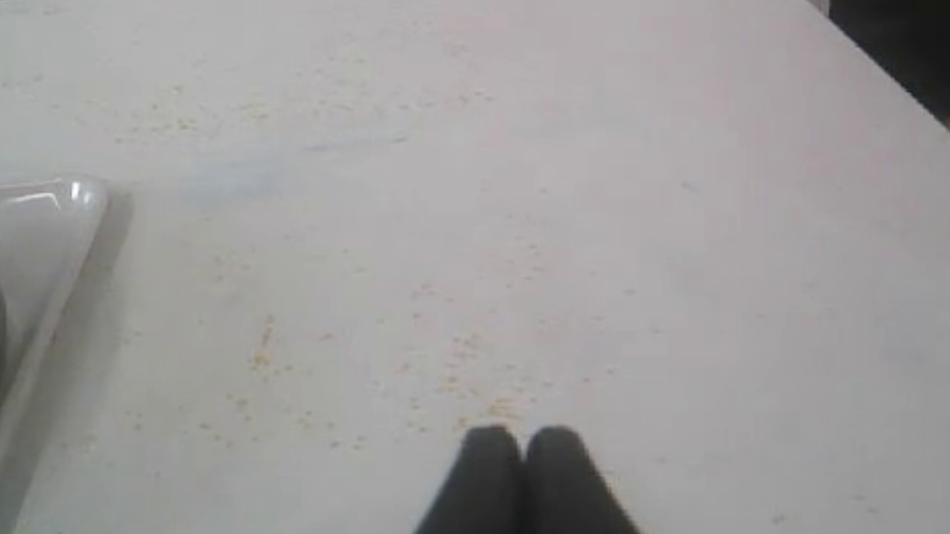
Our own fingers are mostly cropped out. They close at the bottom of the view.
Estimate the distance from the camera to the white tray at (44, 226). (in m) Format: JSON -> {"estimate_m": 0.446}
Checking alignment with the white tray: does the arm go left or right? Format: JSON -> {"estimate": "left"}
